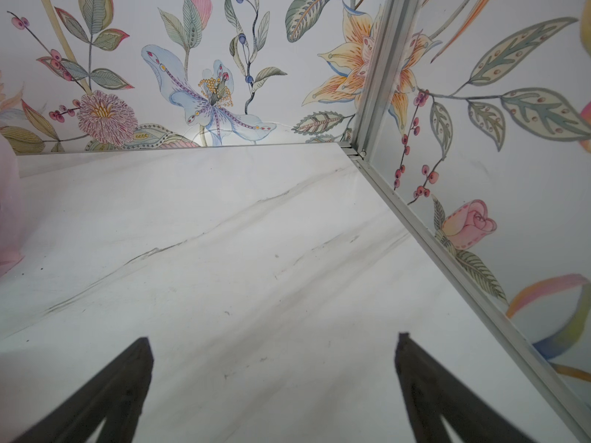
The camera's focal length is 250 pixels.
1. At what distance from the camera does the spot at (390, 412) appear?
17.7 centimetres
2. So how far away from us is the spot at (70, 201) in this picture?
27.5 centimetres
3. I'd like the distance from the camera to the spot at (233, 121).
45.0 centimetres
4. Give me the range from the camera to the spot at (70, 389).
15.4 centimetres
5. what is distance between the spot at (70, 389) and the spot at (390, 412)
21.3 centimetres
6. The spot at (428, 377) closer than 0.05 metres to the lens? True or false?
false
